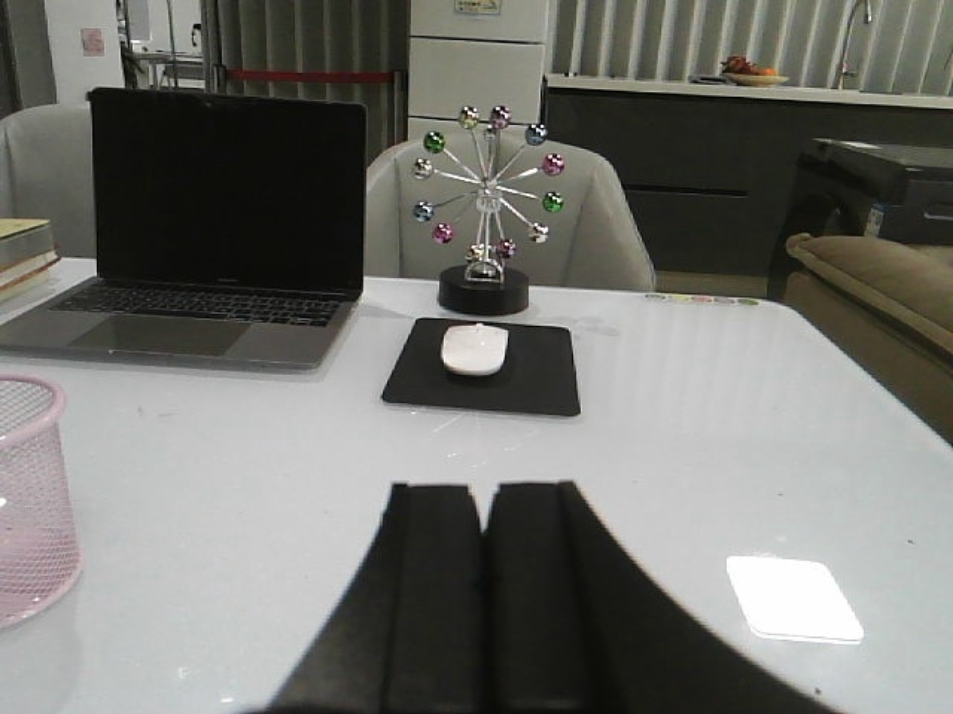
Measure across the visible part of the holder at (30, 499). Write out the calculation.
Actual size ≈ 11.6 cm
Opposite edges: (40, 380), (40, 612)
Apparent size = 612 − 380 = 232 px
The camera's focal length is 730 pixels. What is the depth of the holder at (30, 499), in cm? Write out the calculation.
Depth = focal length × actual size / apparent size = 730 × 11.6 / 232 = 36.5 cm
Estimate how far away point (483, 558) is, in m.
0.100
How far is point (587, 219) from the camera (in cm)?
102.1
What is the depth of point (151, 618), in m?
0.365
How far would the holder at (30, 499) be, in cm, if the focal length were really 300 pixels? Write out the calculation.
Depth = focal length × actual size / apparent size = 300 × 11.6 / 232 = 15.0 cm
